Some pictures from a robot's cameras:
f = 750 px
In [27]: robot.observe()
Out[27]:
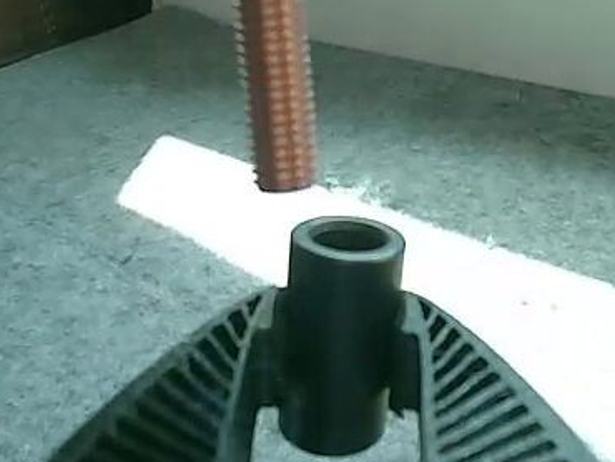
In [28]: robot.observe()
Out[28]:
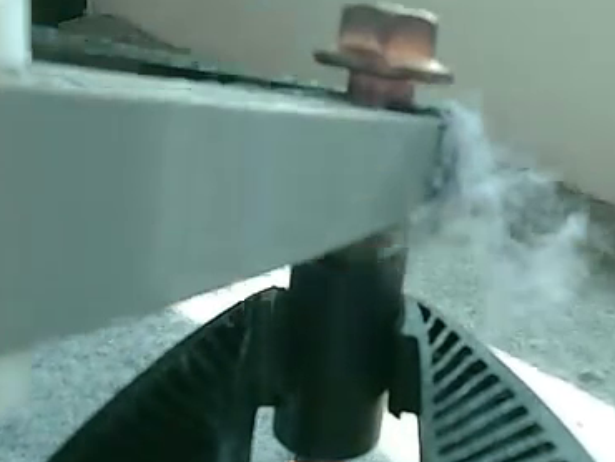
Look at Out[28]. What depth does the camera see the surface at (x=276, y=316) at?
Depth: 12 cm.
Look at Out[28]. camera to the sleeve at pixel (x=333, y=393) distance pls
Approximately 12 cm.
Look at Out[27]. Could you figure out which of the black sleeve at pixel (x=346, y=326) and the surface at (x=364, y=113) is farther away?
Farther: the surface at (x=364, y=113)
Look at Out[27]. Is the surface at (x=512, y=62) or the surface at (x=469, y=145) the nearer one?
The surface at (x=469, y=145), it seems.
